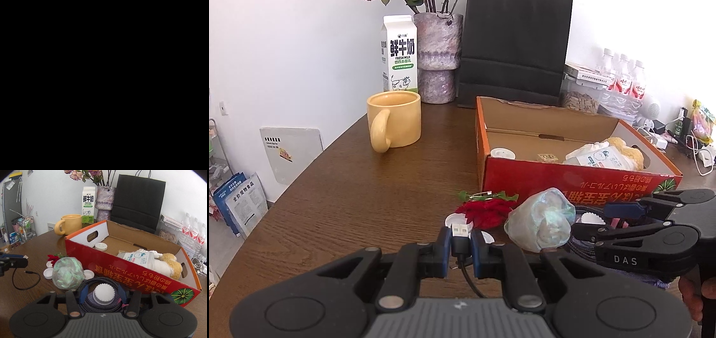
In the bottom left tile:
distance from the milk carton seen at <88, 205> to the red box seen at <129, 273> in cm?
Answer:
48 cm
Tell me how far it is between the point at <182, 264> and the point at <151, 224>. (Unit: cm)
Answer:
26 cm
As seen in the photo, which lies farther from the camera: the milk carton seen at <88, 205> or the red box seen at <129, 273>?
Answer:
the milk carton
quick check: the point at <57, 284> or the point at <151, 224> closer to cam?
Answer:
the point at <57, 284>
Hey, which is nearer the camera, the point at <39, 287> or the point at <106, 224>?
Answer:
the point at <39, 287>
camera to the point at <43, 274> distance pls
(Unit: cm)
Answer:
20 cm
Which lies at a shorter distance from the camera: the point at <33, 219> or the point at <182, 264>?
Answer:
the point at <182, 264>
